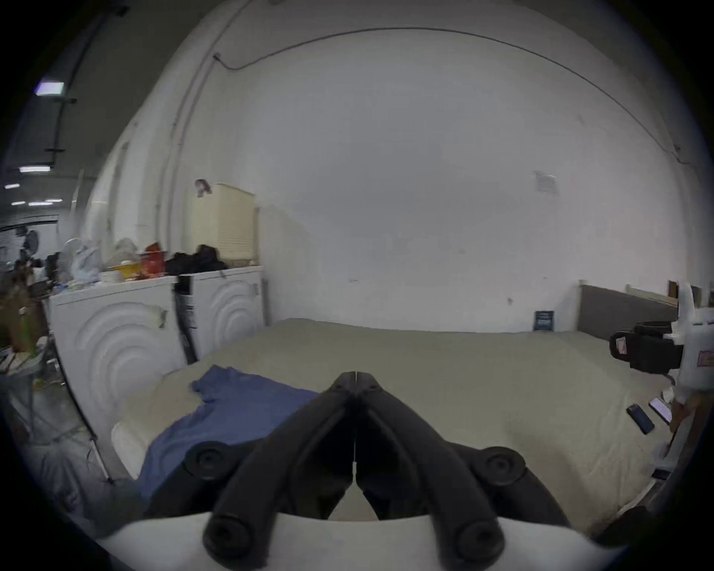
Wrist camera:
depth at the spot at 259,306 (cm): 126.1
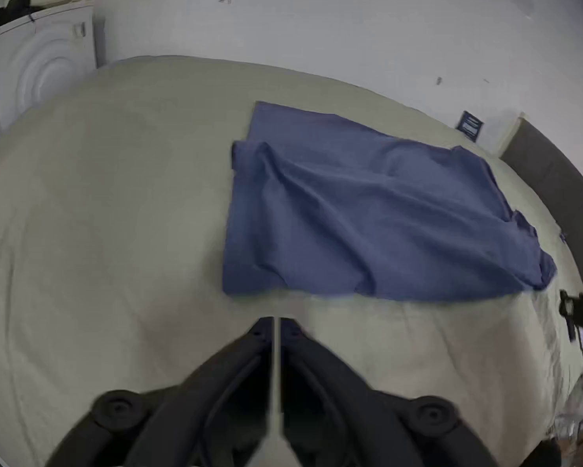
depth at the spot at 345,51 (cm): 69.3
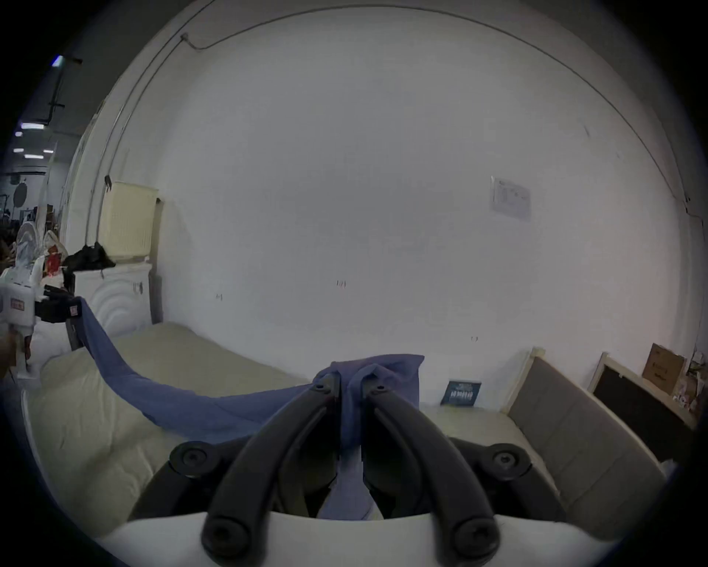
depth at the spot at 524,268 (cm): 72.0
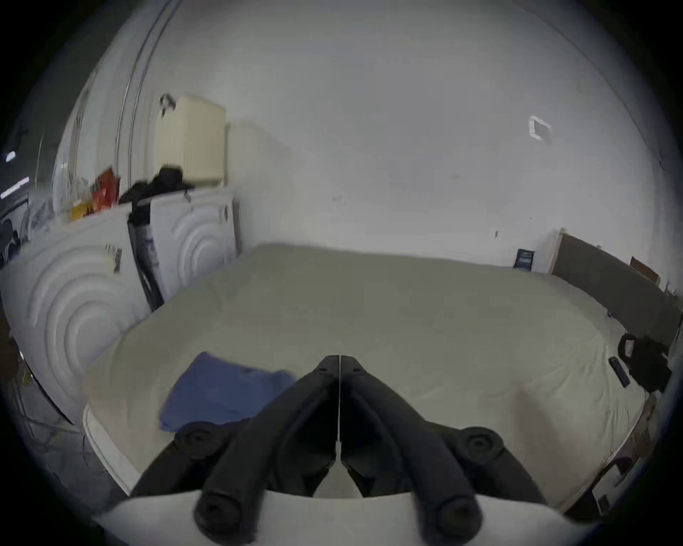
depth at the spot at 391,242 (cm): 109.8
